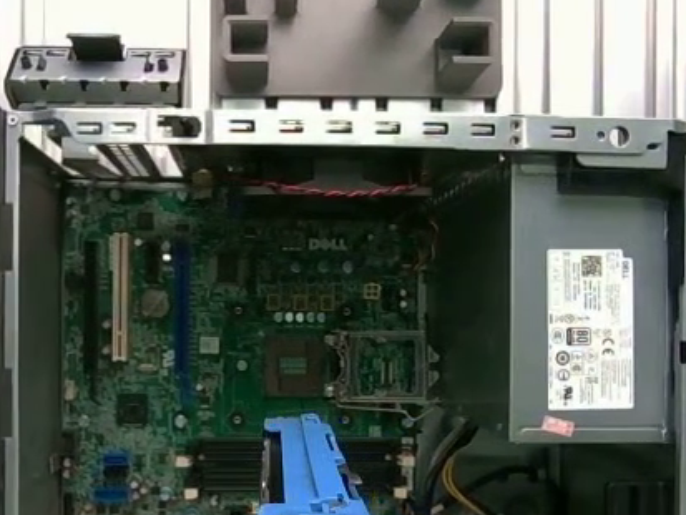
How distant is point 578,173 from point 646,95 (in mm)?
229

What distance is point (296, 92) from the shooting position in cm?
47.2

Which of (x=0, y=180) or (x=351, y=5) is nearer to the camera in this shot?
(x=0, y=180)

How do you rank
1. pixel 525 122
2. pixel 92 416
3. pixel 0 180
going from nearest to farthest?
pixel 0 180 → pixel 525 122 → pixel 92 416

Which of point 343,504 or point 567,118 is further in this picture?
point 567,118

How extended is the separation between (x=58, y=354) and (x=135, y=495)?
0.108 metres

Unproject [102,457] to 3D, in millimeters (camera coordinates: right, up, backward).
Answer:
(-162, -135, -418)

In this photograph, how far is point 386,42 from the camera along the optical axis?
484 mm

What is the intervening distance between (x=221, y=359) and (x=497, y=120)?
0.781 ft

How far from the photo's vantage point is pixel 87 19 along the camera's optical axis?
46.0 centimetres

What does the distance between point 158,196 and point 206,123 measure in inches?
6.35

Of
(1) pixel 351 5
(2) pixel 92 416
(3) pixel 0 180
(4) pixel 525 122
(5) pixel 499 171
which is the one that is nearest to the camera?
(3) pixel 0 180

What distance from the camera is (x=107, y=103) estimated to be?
33.4cm

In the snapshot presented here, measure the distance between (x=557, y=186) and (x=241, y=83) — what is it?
9.18 inches

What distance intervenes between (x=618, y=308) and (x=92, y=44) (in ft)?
0.959

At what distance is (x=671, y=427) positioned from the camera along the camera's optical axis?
0.330m

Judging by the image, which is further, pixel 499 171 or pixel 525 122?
pixel 499 171

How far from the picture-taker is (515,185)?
0.331 m

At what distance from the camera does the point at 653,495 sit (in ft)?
1.077

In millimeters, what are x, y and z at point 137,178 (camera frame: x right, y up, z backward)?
(-136, 52, -429)

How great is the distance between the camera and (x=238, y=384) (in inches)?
17.39

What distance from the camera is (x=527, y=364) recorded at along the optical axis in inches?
12.79

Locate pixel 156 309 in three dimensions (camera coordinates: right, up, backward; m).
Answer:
(-0.125, -0.035, -0.432)
